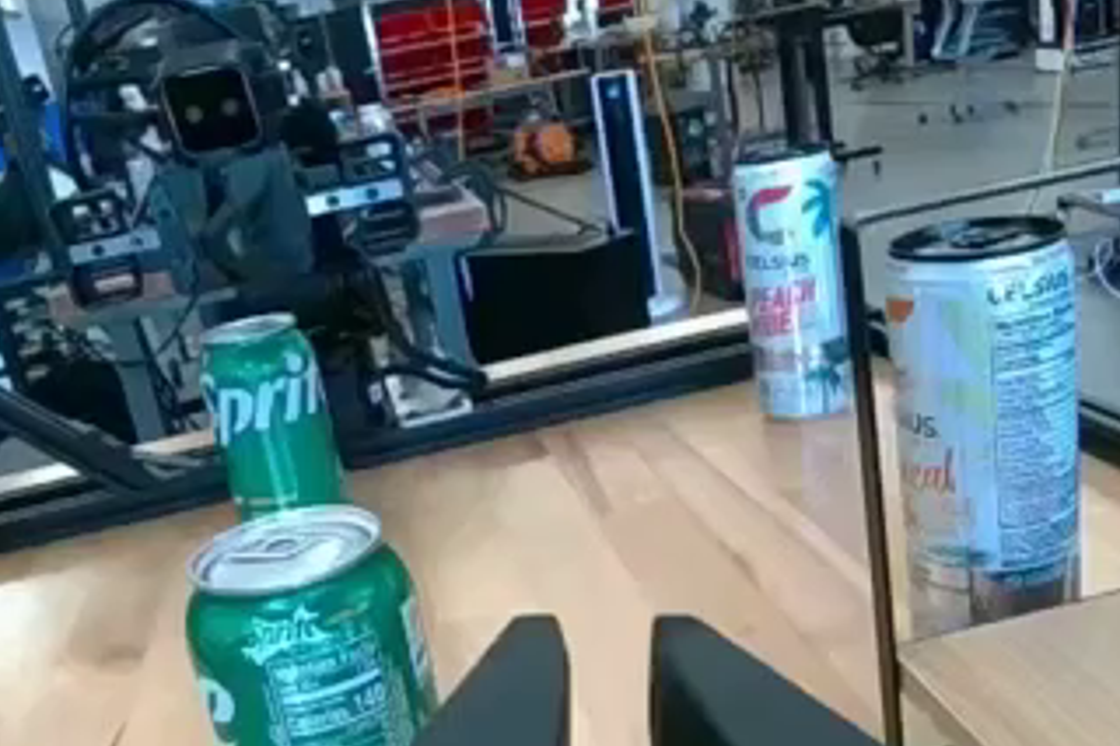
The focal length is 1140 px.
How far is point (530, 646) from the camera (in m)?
0.097
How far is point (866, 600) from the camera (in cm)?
47.2
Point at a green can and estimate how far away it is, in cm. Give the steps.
Pixel: (302, 621)
Edges: (211, 715), (424, 647)
Span in pixels = √((424 − 211)² + (715 − 647)²) = 224 px
Physical span ≈ 5.8 cm
Depth = focal length × physical span / span in pixels = 1140 × 5.8 / 224 = 29.5 cm
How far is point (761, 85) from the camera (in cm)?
428.2
